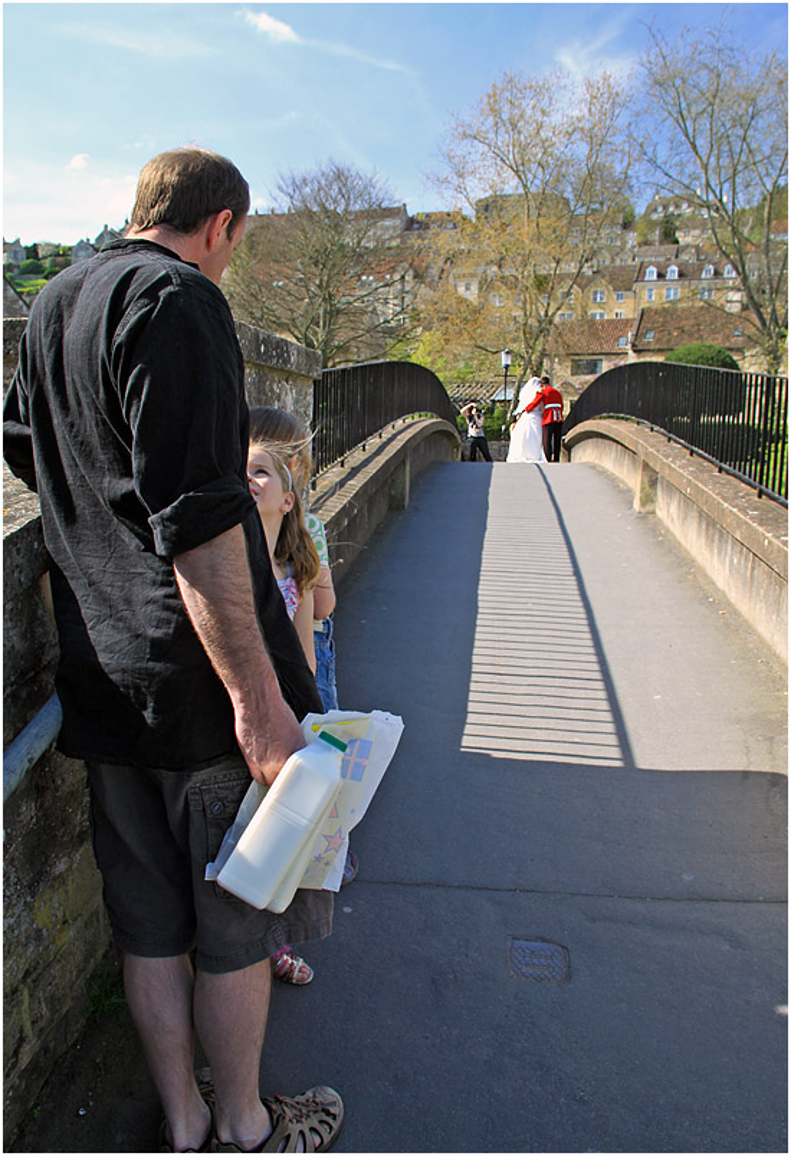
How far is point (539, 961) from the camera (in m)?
2.710
